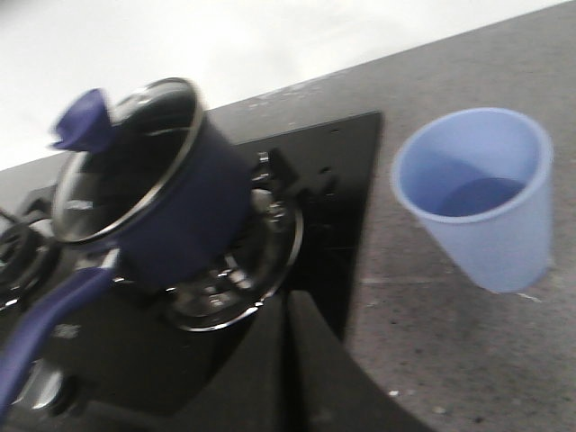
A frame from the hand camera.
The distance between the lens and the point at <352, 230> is 39.6 cm.
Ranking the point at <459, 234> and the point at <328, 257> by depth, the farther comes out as the point at <328, 257>.
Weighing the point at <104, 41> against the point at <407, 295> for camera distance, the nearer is the point at <407, 295>.
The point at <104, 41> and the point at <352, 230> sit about 45.0 cm from each other.
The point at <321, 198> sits 43.9 cm from the camera.
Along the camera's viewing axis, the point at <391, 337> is 32.4 cm out.
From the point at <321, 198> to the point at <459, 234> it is 20.7 cm.
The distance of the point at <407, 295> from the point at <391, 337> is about 3.4 cm.
